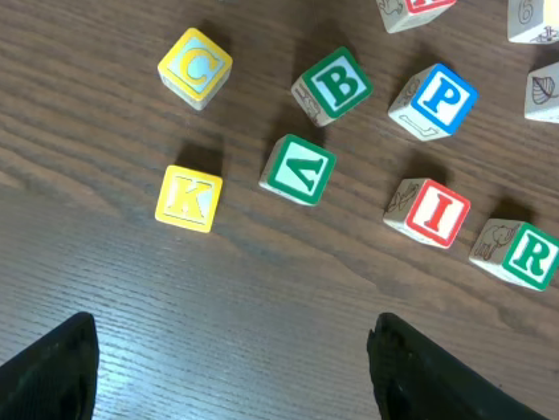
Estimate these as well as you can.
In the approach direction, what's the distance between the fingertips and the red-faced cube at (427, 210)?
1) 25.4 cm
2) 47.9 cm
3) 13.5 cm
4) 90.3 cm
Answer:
3
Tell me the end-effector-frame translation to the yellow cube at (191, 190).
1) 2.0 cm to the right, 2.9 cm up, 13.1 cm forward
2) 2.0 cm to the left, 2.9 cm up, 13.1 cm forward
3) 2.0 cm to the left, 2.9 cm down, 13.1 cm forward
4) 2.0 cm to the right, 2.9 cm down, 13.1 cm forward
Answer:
3
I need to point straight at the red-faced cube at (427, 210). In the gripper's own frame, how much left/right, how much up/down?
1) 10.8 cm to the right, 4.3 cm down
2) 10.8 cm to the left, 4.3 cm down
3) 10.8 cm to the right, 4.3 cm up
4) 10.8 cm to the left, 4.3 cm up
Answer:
1
